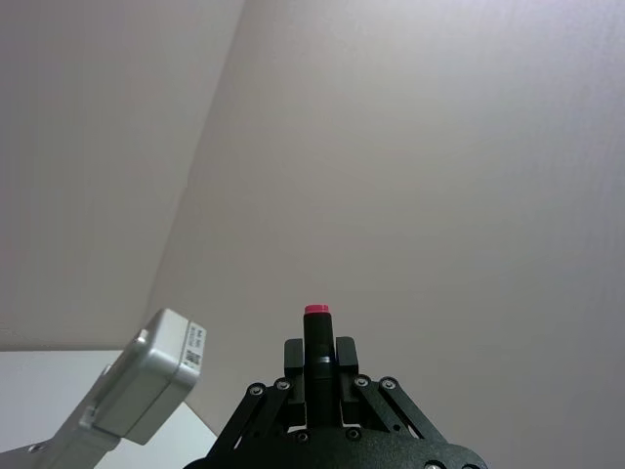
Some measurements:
[request] Under 3 in from the camera, the pen at column 315, row 342? Answer in JSON.
[reply] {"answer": false}
[request] Under 7 in from the camera, the spot at column 585, row 316? Answer in JSON.
[reply] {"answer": false}
[request] Under 20 in from the camera, the spot at column 581, row 366? Answer in JSON.
[reply] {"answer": true}
[request] Under 6.6 in from the camera, the spot at column 446, row 310? Answer in JSON.
[reply] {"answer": false}
[request] Under 15 in from the camera, the spot at column 267, row 132? Answer in JSON.
[reply] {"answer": false}
[request] Under 40 in from the camera, the spot at column 427, row 27? Answer in JSON.
[reply] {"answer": true}
[request] The spot at column 19, row 252 is how far from the camera in inches? A rough figure will do. Answer in JSON.
[reply] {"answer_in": 25}
